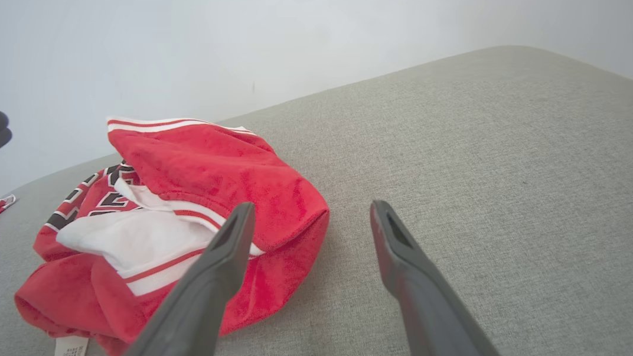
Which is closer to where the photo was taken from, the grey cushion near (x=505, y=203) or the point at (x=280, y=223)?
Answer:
the point at (x=280, y=223)
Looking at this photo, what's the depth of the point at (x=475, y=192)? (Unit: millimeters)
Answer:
211 mm
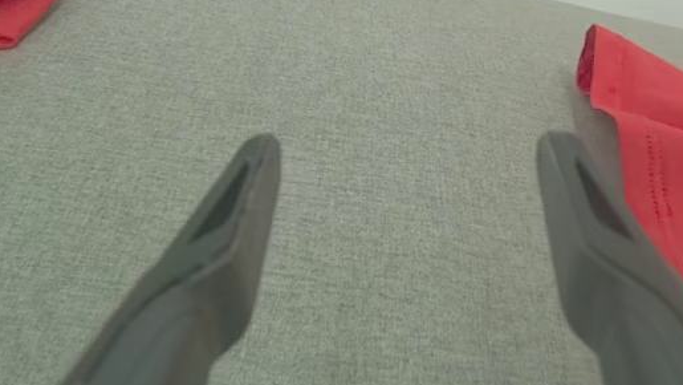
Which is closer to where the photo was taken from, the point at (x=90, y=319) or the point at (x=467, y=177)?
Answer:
the point at (x=90, y=319)
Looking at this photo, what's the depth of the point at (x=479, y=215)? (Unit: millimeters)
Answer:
254 mm
